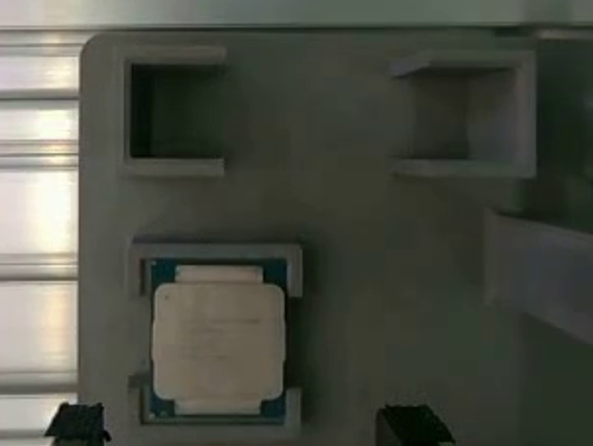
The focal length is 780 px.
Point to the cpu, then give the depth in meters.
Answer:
(216, 340), 0.257 meters

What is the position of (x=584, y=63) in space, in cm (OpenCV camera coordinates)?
(10.0, -5.6, 28.1)

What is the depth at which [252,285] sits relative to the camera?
257 mm

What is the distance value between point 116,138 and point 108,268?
59 mm

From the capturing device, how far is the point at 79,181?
259mm

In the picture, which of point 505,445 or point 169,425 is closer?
point 169,425

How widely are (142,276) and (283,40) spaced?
0.305 ft

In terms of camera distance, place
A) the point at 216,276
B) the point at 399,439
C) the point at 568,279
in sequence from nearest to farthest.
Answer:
the point at 399,439
the point at 568,279
the point at 216,276

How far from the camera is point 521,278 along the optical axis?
0.856ft

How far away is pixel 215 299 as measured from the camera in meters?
0.26

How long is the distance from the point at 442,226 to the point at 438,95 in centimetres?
4.6

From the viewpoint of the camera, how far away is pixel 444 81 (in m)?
0.27

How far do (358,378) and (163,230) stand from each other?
8.5 centimetres

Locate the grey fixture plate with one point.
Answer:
[354,185]

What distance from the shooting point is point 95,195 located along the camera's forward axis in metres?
0.26

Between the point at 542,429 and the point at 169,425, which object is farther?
the point at 542,429

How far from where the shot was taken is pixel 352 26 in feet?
0.90

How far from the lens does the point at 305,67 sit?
266 mm

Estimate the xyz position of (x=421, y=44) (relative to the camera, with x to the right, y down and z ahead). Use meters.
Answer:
(0.043, -0.062, 0.273)
